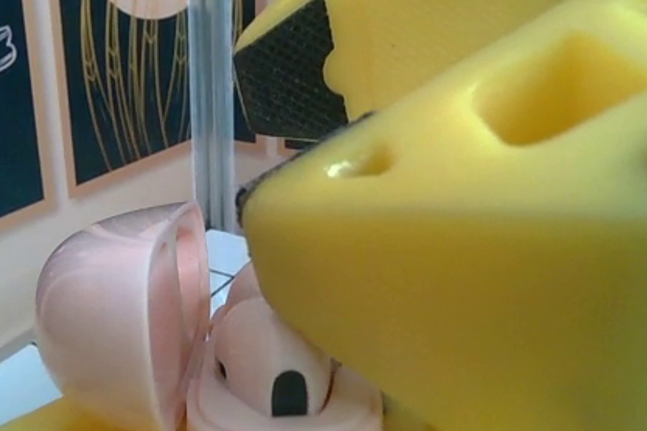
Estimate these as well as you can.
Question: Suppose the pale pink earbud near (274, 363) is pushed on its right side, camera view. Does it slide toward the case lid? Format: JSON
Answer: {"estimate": "yes"}

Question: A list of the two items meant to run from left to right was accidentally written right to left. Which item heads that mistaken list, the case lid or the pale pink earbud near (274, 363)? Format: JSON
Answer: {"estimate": "the pale pink earbud"}

